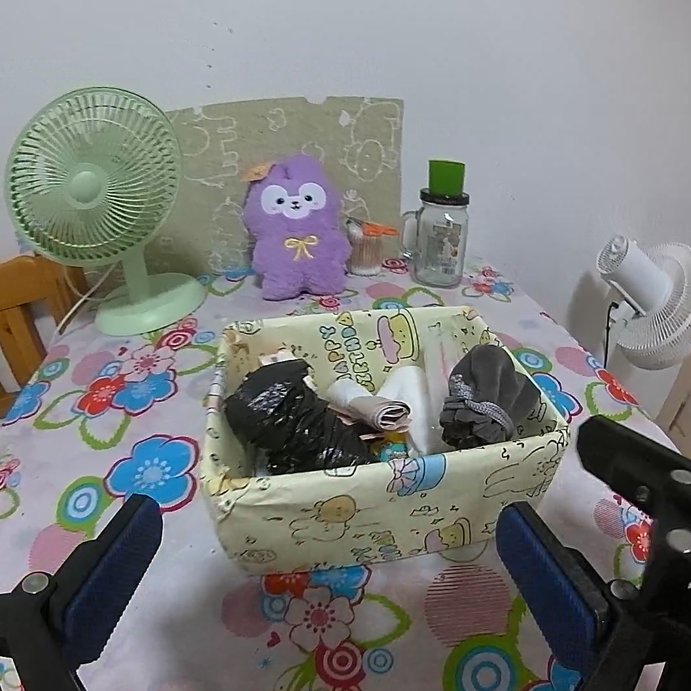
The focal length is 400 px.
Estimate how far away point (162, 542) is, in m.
0.252
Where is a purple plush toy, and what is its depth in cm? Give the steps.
Position in the image: (302, 249)
Edges: (252, 236), (339, 220)
Size in pixels = √((339 - 252)² + (236 - 220)²) = 88 px
Physical size ≈ 12.3 cm
Depth = focal length × physical size / size in pixels = 400 × 12.3 / 88 = 55.9 cm
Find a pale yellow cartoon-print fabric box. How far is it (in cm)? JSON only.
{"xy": [404, 506], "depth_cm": 19.4}
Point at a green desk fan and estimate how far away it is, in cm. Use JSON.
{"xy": [95, 166], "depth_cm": 32.3}
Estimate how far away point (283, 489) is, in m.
0.172
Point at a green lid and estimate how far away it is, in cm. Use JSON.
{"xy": [444, 172], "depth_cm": 48.1}
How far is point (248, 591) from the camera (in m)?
0.225
